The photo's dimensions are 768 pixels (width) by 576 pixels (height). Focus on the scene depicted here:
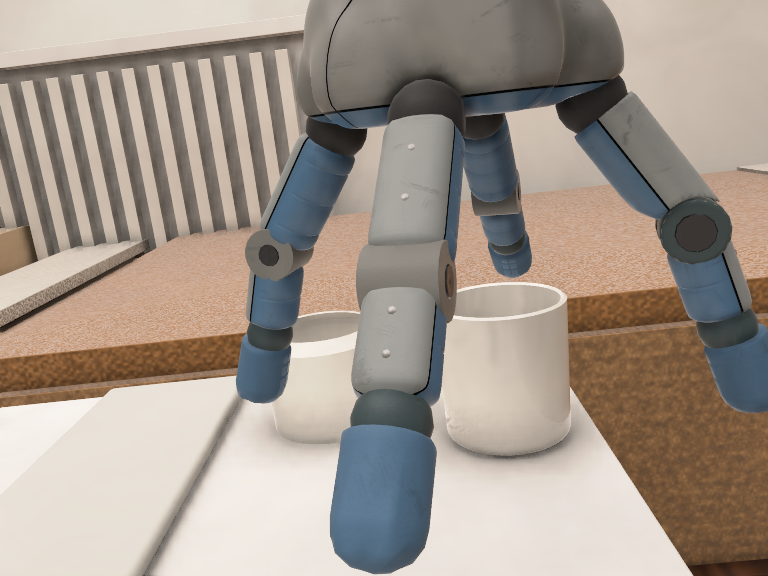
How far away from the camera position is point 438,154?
7.01 inches

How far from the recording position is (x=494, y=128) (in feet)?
0.908

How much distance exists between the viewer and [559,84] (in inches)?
8.30

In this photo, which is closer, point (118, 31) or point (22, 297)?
point (22, 297)

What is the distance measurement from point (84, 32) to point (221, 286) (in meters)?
1.294

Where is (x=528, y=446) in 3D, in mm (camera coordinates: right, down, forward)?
(93, 102, 440)

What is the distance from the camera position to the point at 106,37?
2.087 m

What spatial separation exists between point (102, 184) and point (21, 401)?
1154mm

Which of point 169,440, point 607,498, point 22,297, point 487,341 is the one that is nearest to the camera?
point 607,498

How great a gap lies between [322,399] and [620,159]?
316 millimetres

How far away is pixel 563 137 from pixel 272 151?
0.906 metres

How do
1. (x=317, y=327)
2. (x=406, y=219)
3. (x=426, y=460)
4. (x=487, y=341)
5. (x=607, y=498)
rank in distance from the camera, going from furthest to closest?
(x=317, y=327), (x=487, y=341), (x=607, y=498), (x=406, y=219), (x=426, y=460)

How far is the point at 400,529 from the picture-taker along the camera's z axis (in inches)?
5.33

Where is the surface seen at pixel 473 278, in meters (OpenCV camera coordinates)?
(0.143, -0.015, 1.092)

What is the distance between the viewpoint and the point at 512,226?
332 millimetres

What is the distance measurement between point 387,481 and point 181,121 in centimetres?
198.0

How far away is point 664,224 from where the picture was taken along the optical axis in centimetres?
22.0

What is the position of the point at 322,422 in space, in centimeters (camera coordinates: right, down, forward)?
(-4.4, 9.7, 49.0)

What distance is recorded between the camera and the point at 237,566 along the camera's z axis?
365 millimetres

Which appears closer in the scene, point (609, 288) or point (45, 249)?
point (609, 288)

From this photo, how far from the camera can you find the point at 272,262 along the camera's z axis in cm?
26.4

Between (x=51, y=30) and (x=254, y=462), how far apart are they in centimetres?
206.5

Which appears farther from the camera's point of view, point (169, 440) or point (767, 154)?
point (767, 154)
